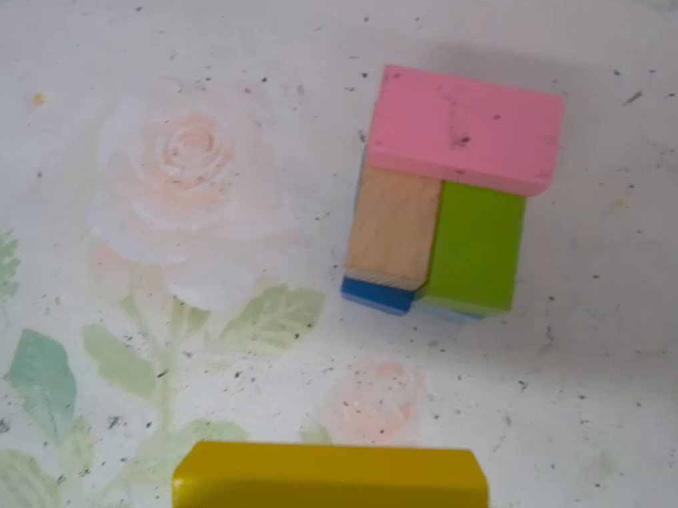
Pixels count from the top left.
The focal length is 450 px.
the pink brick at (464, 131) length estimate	0.059 metres.
